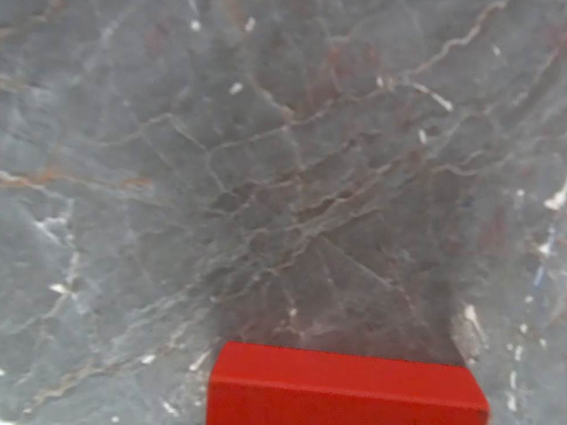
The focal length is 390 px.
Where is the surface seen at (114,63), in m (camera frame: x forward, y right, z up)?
(0.086, -0.032, 0.028)

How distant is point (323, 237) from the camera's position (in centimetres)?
8.7

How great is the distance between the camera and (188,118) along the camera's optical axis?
0.282ft

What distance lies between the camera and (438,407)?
0.253ft

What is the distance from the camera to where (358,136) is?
8.2cm

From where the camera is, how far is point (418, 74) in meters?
0.077

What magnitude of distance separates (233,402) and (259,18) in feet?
0.239

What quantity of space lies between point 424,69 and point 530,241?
4.4 centimetres

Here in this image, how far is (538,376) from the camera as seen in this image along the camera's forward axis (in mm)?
87

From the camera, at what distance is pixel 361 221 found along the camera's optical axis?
8.5cm

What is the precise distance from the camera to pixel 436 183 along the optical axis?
8.1cm

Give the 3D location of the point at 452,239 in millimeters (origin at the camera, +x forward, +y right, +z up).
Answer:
(83, 39, -6)

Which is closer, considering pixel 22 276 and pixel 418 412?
pixel 418 412

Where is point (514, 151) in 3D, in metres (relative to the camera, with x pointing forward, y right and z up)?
(0.077, 0.050, 0.012)

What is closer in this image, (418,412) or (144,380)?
(418,412)

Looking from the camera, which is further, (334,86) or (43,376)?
(43,376)

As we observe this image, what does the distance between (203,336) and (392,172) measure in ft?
0.187

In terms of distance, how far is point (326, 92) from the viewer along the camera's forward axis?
8.1 centimetres

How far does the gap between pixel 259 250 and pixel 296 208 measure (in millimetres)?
12

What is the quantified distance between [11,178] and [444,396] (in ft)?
0.336

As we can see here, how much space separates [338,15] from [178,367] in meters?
0.083
